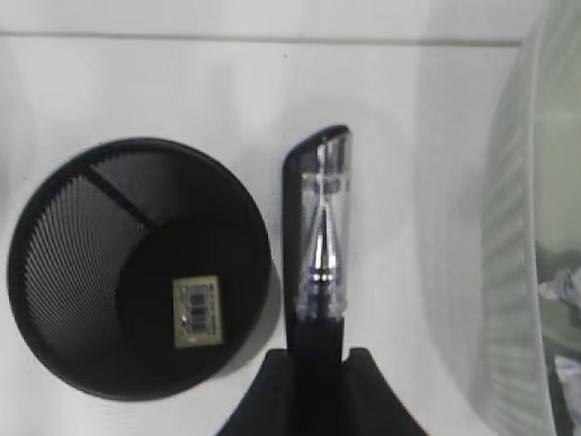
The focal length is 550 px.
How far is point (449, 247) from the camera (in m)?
0.283
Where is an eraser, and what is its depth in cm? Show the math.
Position in the image: (197, 313)
Opposite edges: (194, 278), (199, 346)
Apparent size = √((199 - 194)² + (346 - 278)²) = 68 px
Real size ≈ 3.3 cm
Distance = focal length × real size / apparent size = 550 × 3.3 / 68 = 26.7 cm
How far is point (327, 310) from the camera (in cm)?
10.8
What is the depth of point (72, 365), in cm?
17.8
